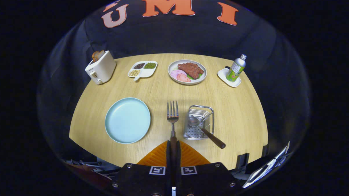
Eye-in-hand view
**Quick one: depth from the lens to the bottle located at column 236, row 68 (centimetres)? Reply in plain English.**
Measured from the camera, the bottle located at column 236, row 68 is 34.6 centimeters away.

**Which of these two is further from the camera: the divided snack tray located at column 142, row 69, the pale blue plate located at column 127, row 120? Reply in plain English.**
Seen from the camera, of the divided snack tray located at column 142, row 69 and the pale blue plate located at column 127, row 120 the further one is the divided snack tray.

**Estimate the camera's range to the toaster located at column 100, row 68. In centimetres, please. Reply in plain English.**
The camera is separated from the toaster located at column 100, row 68 by 36.5 centimeters.

